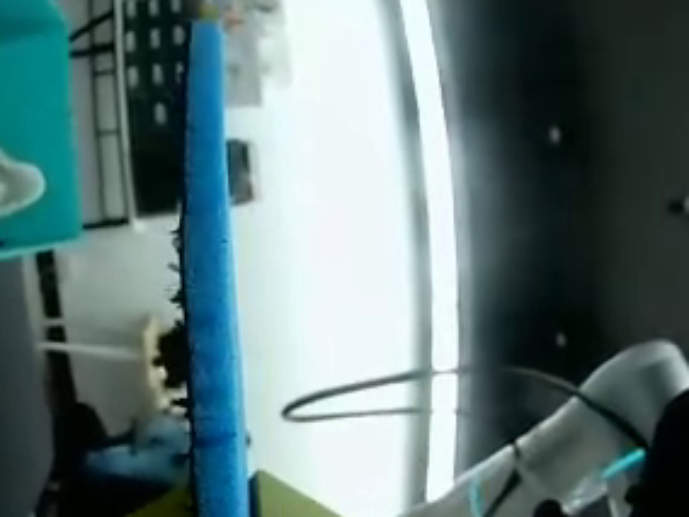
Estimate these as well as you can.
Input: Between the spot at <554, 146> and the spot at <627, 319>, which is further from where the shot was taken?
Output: the spot at <554, 146>
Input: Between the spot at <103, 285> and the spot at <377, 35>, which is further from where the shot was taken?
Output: the spot at <377, 35>
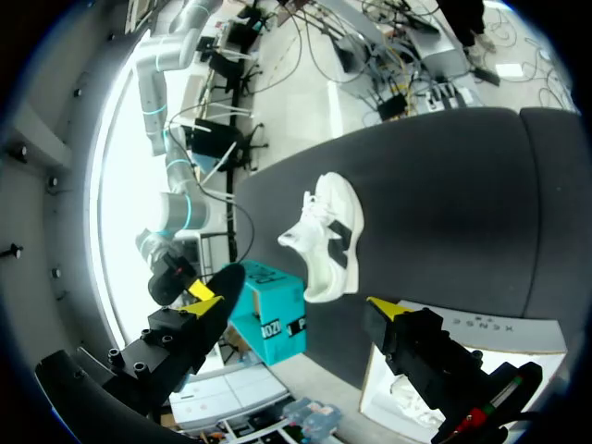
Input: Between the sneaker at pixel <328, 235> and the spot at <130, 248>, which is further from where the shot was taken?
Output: the spot at <130, 248>
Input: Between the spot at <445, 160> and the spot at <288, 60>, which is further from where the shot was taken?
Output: the spot at <288, 60>
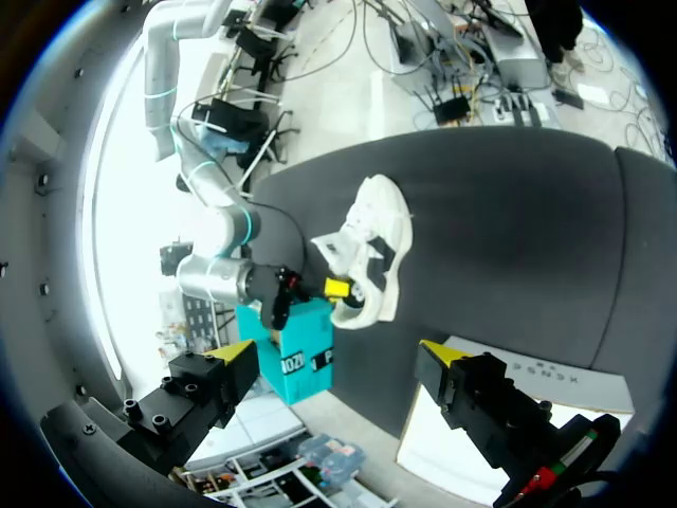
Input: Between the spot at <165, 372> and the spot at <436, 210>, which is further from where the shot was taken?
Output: the spot at <165, 372>
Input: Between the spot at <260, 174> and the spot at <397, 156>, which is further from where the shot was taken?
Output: the spot at <260, 174>
